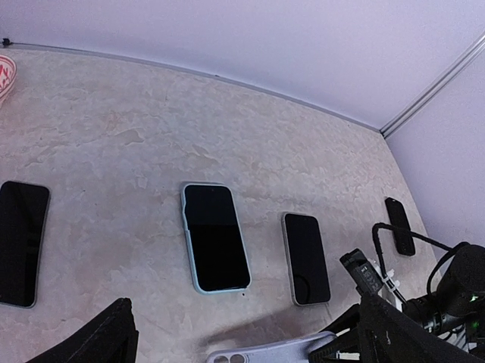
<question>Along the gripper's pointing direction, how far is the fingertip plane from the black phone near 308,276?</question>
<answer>0.213 metres</answer>
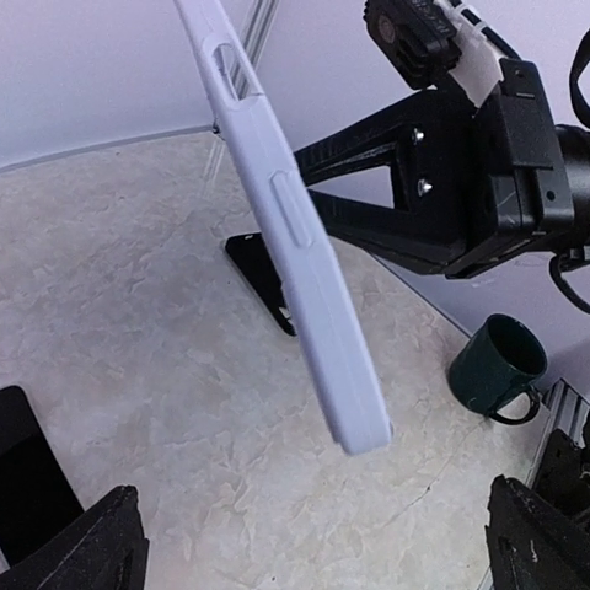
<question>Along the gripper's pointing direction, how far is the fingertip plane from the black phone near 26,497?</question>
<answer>0.086 metres</answer>
